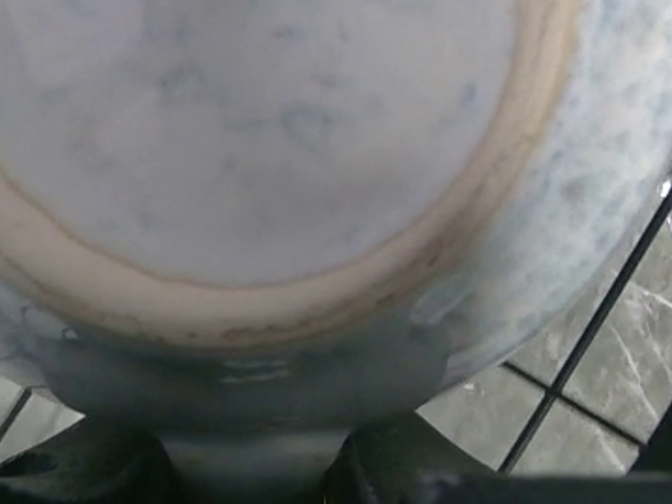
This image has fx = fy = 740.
- which is deeper the spot at pixel [360, 207] or the spot at pixel [100, 435]
Reply in plain English.
- The spot at pixel [100, 435] lies farther out.
- What's the distance from my viewpoint to the spot at pixel [116, 379]? Reply in plain English.
- That's 71 mm.
- How far is the spot at pixel [659, 145] from where the picture was taken? Reply in plain English.
- Roughly 67 mm from the viewpoint.
- Which is the more faraway one, the spot at pixel [584, 334] or the spot at pixel [422, 446]? Reply in plain English.
- Farther: the spot at pixel [584, 334]
- Kindly provide the distance between the spot at pixel [116, 379] and the spot at pixel [584, 334]. Reply in plain English.
- The distance is about 300 mm.
